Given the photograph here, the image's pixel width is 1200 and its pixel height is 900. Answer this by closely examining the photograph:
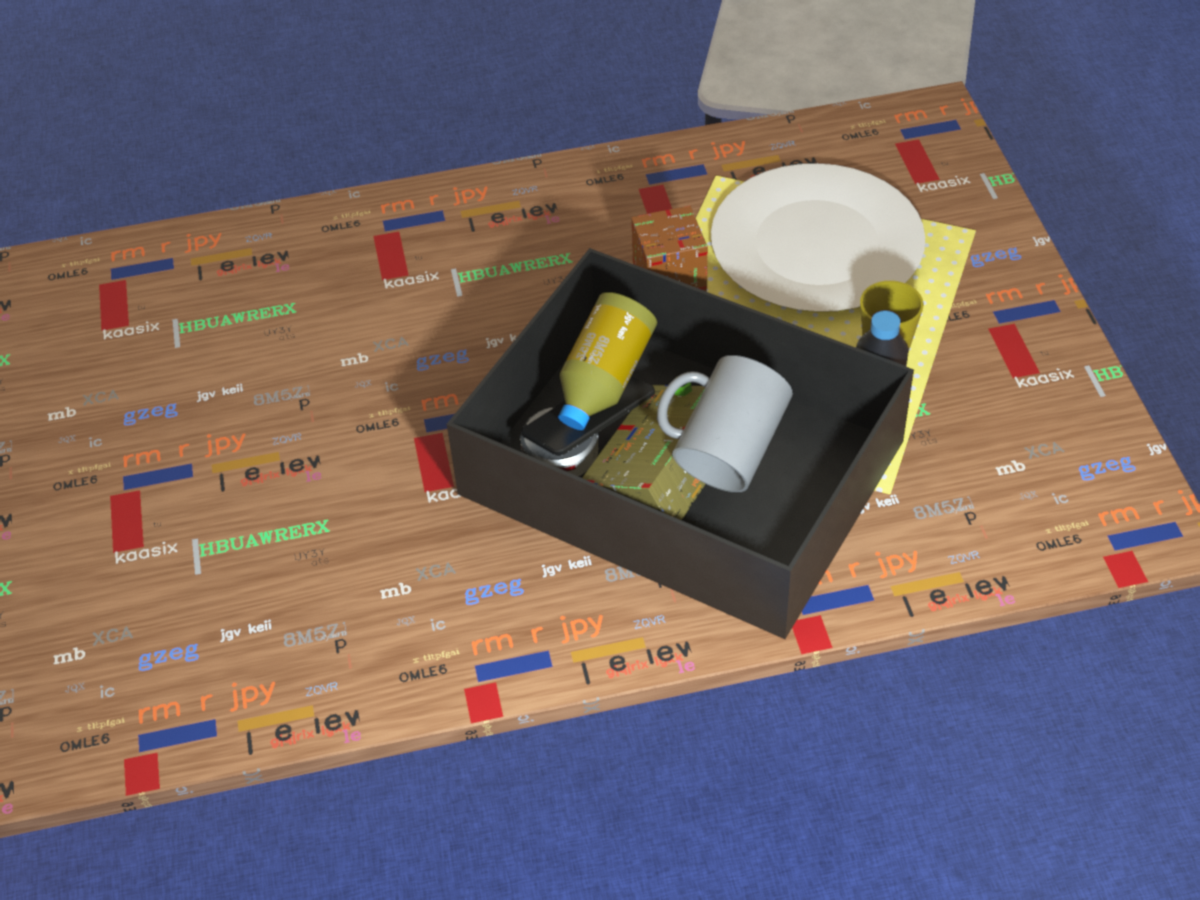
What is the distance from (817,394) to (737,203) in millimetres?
342

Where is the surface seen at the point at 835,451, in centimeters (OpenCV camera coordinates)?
(26.2, 0.2, 195.7)

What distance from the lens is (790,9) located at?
3101 mm

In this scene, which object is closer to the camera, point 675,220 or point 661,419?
point 661,419

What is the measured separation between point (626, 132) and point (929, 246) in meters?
1.541

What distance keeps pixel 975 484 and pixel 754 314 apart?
305mm

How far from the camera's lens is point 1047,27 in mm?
3778

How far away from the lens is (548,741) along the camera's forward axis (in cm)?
270.4

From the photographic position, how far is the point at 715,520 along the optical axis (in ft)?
6.239

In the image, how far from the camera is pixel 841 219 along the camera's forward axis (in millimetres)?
2193

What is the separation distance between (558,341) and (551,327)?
3.6cm

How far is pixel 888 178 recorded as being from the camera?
2.248 m

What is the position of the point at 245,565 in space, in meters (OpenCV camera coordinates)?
(-0.381, 0.124, 1.893)

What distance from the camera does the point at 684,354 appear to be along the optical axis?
2.052 meters

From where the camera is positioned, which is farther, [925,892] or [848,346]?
[925,892]

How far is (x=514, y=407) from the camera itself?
1.979 metres

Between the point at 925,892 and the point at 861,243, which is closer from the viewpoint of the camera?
the point at 861,243
